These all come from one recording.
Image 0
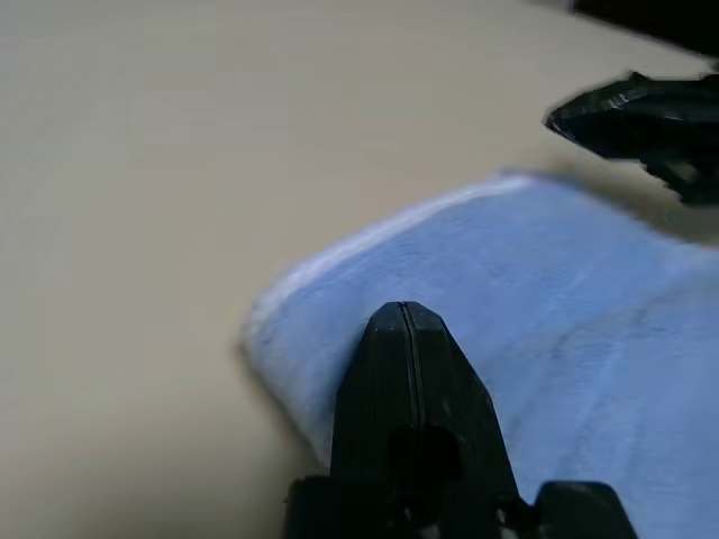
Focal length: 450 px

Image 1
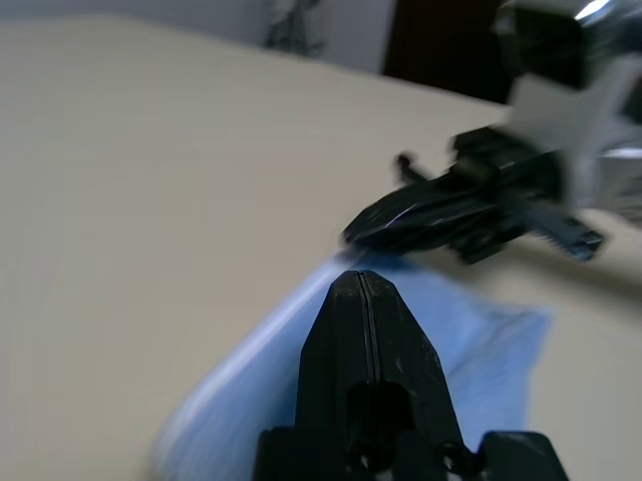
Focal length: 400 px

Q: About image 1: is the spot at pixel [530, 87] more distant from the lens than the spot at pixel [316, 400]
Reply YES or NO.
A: YES
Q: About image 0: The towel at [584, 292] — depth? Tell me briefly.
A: The camera is 167 mm from the towel at [584, 292].
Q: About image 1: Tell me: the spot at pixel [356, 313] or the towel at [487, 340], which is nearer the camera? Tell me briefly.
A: The closer one is the spot at pixel [356, 313].
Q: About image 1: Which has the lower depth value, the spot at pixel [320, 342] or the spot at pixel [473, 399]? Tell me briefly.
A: I'd say the spot at pixel [320, 342].
